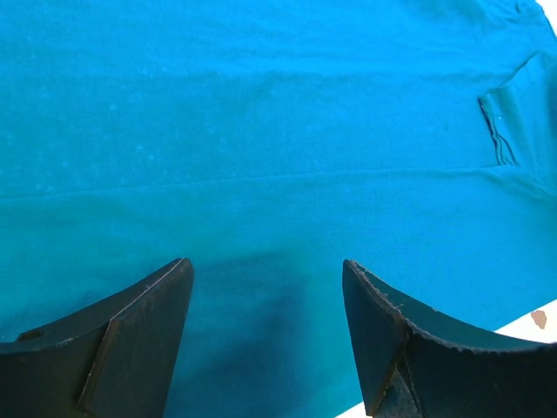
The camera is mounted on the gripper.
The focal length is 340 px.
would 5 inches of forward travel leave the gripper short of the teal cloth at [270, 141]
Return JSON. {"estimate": false}
